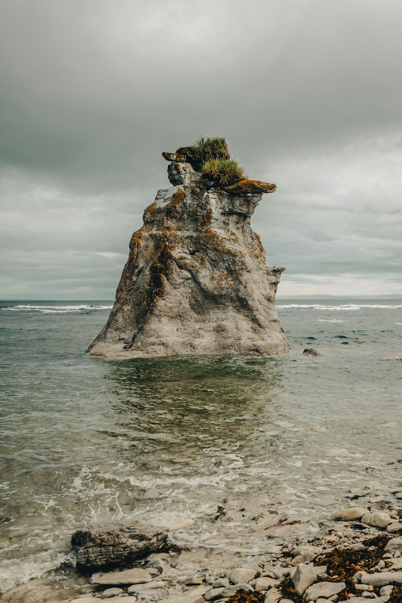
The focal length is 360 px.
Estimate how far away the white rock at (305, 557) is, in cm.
323.6
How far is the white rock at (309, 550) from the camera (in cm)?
335.4
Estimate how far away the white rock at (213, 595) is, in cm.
292.8
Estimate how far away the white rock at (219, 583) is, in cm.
307.2
